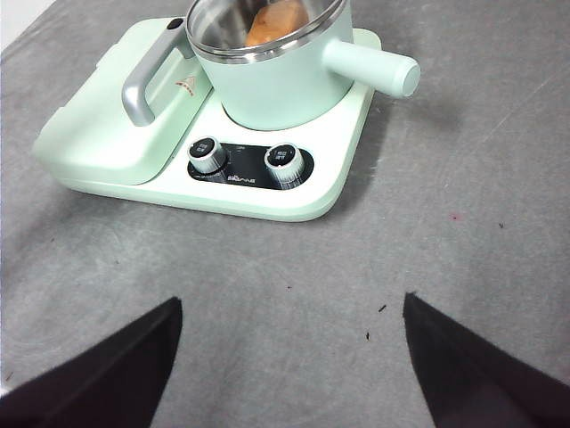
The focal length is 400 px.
Suppose the left side of the image were blacked out. Would the lid at (x=90, y=142) be hidden?
A. no B. yes
Answer: B.
With a barrier placed midway between the lid at (x=90, y=142) and the orange-brown potato at (x=283, y=17), which side of it in the image, right or left, would the arm reach to grab the lid at (x=90, y=142)?
A. right B. left
Answer: B.
